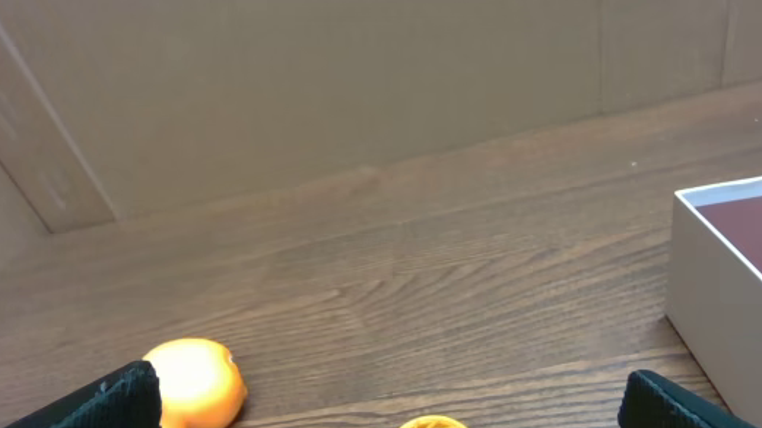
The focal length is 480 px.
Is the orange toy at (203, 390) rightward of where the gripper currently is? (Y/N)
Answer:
N
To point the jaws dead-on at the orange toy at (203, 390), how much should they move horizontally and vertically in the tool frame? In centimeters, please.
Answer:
left 11.3; down 14.5
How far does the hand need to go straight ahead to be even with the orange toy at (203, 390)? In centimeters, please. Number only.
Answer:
13.7
